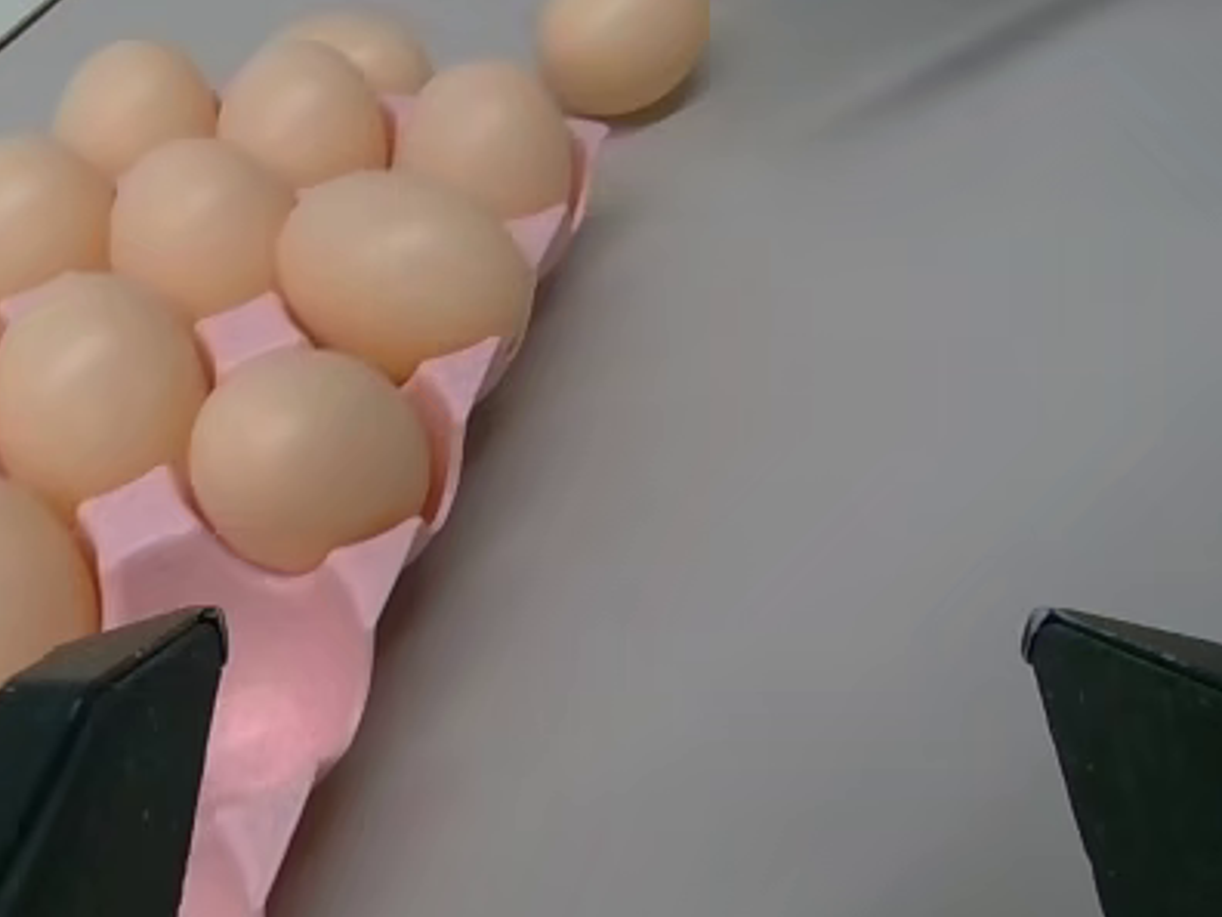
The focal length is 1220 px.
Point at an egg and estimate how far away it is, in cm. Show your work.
Position in the image: (310, 452)
Edge pixels: (198, 507), (407, 400)
Span in the image = sqrt((407 - 198)^2 + (507 - 400)^2) = 235 px
Real span: about 3.8 cm
Distance = focal length * real span / span in the image = 1220 * 3.8 / 235 = 19.7 cm
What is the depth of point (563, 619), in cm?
22.0
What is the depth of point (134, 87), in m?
0.270
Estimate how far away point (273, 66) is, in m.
0.263
